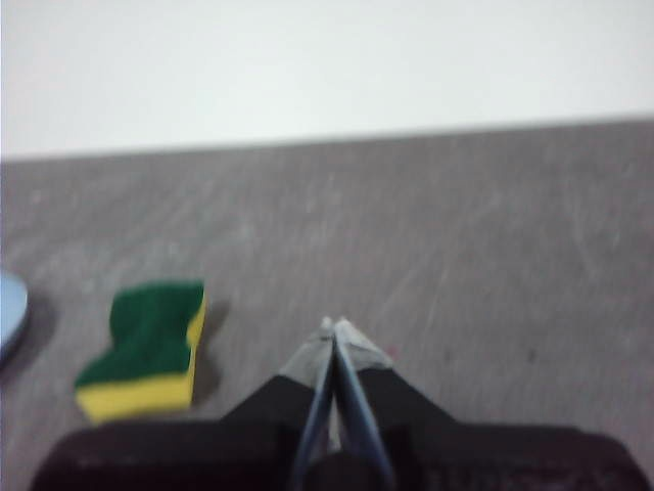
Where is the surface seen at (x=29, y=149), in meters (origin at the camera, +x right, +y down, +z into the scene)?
(-0.557, -0.172, 0.842)

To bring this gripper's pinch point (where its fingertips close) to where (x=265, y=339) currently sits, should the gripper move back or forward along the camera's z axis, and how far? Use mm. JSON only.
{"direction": "forward", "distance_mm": 211}

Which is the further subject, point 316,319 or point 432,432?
point 316,319

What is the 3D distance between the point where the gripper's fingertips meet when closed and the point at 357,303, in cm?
24.1

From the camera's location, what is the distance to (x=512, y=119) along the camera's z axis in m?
0.748

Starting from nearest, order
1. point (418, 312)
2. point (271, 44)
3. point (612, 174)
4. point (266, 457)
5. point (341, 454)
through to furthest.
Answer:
point (266, 457), point (341, 454), point (418, 312), point (612, 174), point (271, 44)

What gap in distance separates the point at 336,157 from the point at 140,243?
0.317 meters

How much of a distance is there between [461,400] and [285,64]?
611 millimetres

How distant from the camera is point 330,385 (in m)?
0.116

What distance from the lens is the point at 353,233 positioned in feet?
1.559

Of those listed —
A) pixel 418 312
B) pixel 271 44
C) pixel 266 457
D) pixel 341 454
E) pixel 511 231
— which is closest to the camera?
pixel 266 457

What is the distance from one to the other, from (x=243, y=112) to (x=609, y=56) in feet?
1.878

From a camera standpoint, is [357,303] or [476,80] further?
[476,80]

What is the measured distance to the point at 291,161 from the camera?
69.5 centimetres

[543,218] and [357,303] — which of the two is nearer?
[357,303]

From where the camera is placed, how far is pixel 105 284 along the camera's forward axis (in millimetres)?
434

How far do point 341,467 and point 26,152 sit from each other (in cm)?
97.7

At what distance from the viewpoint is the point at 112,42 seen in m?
0.737

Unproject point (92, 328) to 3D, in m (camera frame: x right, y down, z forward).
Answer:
(-0.197, 0.069, 0.377)

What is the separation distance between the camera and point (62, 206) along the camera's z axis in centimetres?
61.5

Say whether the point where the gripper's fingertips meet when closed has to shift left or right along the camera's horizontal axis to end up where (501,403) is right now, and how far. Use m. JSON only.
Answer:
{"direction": "right", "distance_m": 0.098}

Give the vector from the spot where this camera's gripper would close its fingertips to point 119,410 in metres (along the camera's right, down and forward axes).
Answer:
(-0.133, 0.077, 0.152)

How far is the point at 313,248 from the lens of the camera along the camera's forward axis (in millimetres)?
457

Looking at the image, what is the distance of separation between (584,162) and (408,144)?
0.244m

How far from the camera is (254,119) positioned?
78.1cm

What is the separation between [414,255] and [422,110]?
403 mm

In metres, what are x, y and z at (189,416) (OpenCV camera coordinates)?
(-0.090, 0.107, 0.287)
